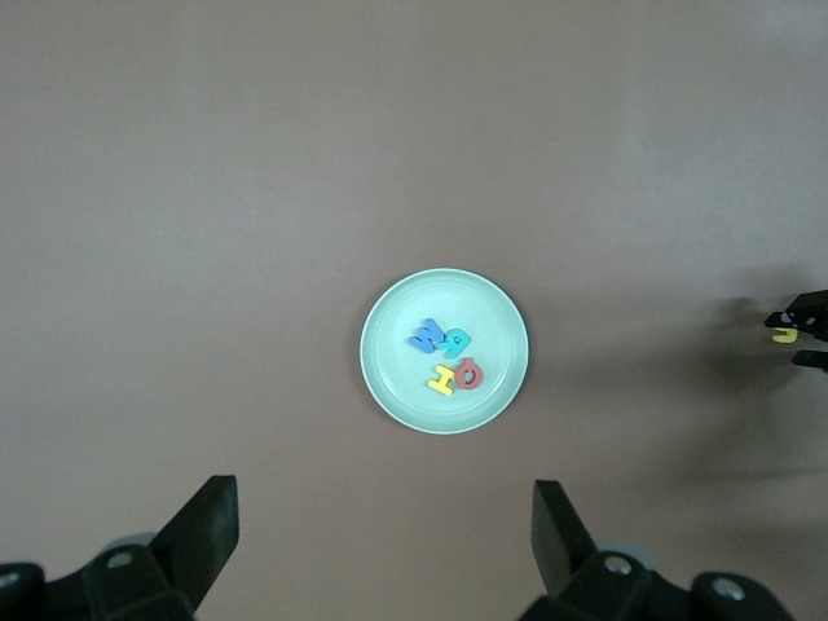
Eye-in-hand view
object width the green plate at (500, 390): 202 mm
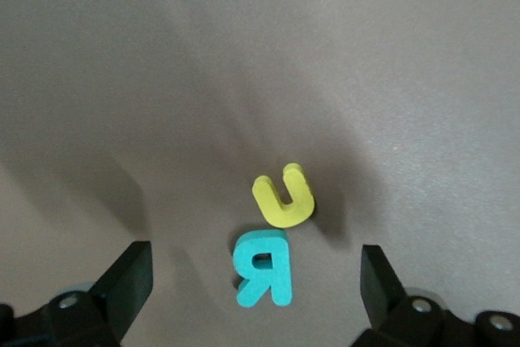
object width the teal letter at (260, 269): 24 mm
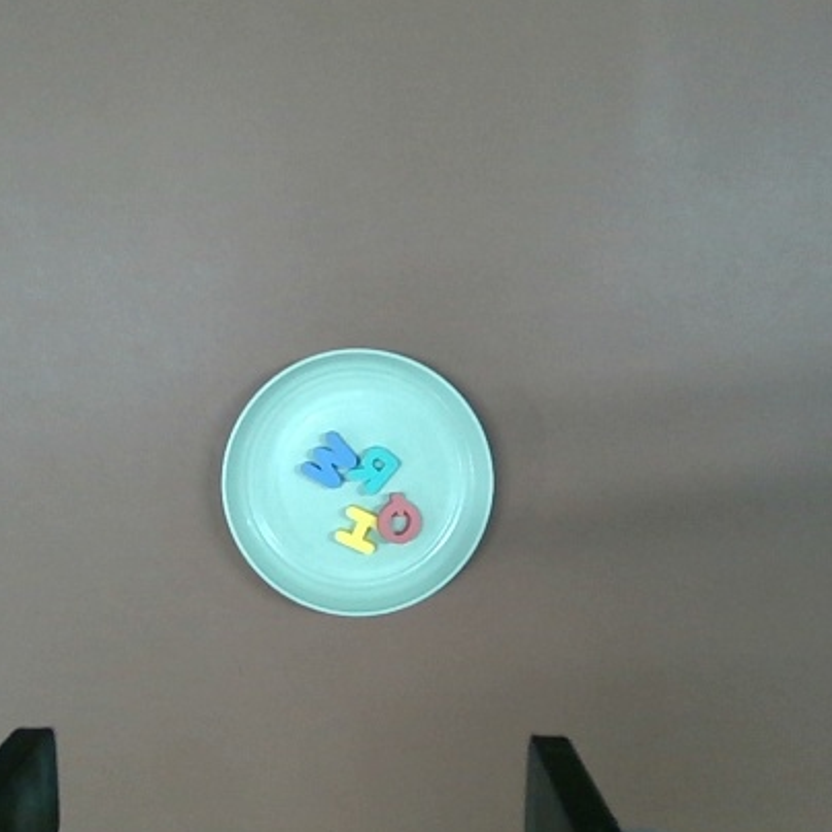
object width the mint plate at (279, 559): 201 mm
